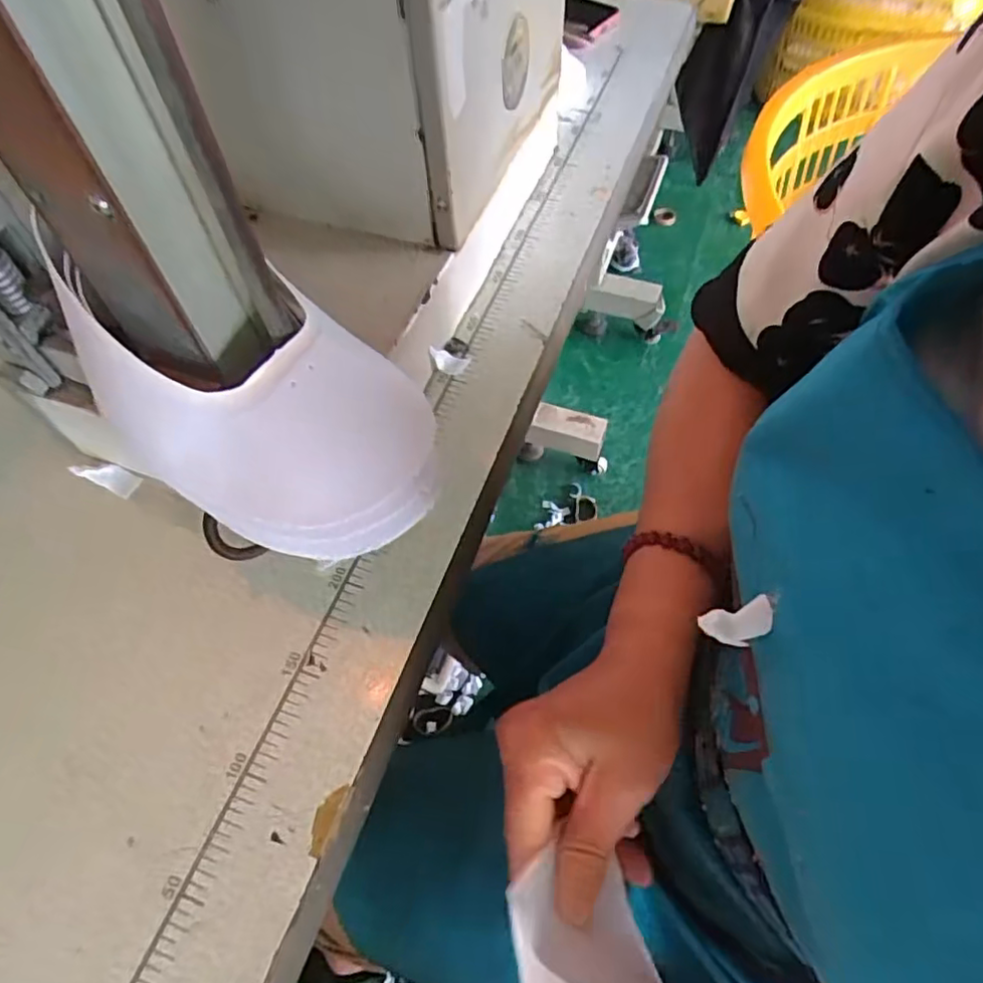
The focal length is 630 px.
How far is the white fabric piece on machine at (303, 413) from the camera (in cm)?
26.8
